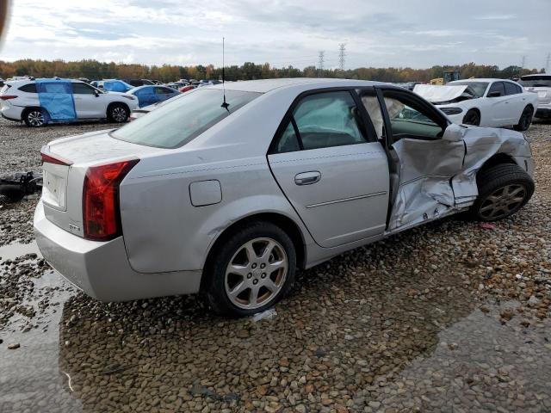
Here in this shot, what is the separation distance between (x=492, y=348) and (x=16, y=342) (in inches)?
116

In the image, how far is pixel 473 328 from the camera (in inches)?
113

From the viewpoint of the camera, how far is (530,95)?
39.6ft

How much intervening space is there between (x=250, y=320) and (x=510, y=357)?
62.9 inches

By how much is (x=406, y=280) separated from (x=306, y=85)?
172 centimetres

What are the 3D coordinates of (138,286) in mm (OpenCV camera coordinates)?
(-800, 469, 2557)

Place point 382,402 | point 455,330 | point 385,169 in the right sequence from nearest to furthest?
1. point 382,402
2. point 455,330
3. point 385,169

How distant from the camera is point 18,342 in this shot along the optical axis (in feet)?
9.06

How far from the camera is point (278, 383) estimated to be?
2.40 metres

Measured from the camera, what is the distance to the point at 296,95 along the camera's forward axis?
3.13m

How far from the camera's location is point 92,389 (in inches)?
93.0

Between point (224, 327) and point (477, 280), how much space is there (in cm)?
205

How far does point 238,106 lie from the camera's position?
9.95ft

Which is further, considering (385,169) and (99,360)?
(385,169)

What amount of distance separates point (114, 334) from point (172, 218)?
951 mm

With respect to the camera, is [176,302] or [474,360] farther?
[176,302]

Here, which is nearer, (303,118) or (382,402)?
(382,402)

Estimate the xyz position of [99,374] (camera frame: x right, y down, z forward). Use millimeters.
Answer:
(-995, 951, 2479)

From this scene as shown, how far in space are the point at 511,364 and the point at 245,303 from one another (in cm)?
164

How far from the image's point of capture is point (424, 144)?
3.91 metres

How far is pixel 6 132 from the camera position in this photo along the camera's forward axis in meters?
13.4

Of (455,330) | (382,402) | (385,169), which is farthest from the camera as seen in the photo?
(385,169)

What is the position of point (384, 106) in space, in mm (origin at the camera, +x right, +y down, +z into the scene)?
(890, -820, 3586)
